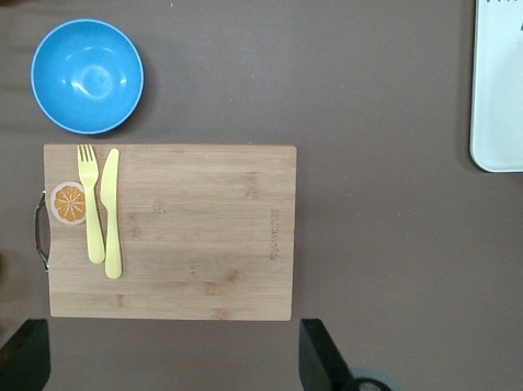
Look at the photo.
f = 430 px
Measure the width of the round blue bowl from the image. 133 mm
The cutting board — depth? 556 mm
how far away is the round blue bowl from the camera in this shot 541 mm
